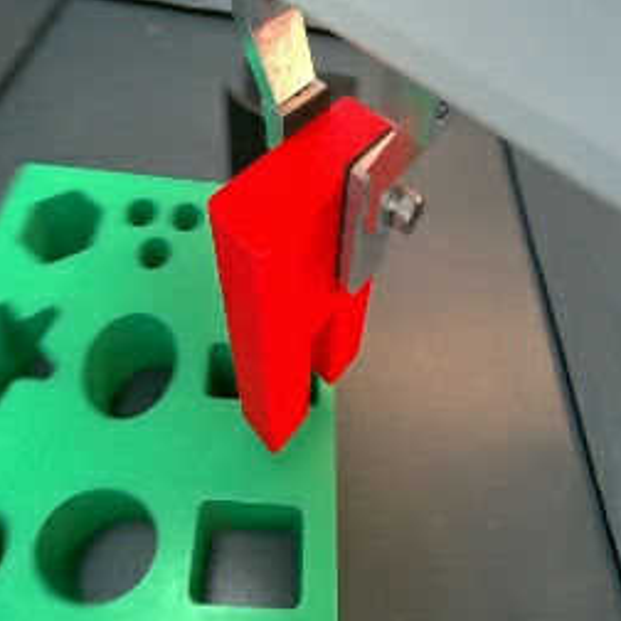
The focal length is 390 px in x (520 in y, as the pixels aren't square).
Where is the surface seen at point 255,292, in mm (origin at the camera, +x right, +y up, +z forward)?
(-16, 4, 113)

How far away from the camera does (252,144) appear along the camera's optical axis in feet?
1.09

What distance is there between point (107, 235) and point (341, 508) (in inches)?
8.12

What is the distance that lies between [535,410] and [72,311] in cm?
32.3

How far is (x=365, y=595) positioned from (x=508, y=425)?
0.461 ft

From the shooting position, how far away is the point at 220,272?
125mm

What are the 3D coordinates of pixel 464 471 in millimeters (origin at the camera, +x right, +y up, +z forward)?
(105, -83, 263)

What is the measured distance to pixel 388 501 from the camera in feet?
0.82

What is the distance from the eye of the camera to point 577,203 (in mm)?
349

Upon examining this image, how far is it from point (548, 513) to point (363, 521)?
125 mm

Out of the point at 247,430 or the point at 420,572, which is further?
the point at 420,572

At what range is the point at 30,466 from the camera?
18.8 centimetres

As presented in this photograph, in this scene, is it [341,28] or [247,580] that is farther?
[247,580]

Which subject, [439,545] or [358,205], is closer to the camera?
[358,205]

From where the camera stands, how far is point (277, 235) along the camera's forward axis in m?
0.11

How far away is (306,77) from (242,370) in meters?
0.08

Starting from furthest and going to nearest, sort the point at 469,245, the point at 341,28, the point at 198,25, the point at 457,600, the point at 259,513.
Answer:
1. the point at 198,25
2. the point at 469,245
3. the point at 457,600
4. the point at 259,513
5. the point at 341,28

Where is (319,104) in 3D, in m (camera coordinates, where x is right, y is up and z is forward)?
(0.003, 0.053, 0.132)

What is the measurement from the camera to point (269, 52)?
0.382 feet

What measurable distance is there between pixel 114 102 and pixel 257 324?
14.82 inches

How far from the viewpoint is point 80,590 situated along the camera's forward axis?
207 mm

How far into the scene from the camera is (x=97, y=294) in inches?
9.30

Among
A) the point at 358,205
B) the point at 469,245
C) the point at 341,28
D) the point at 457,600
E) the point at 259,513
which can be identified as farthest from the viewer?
the point at 469,245
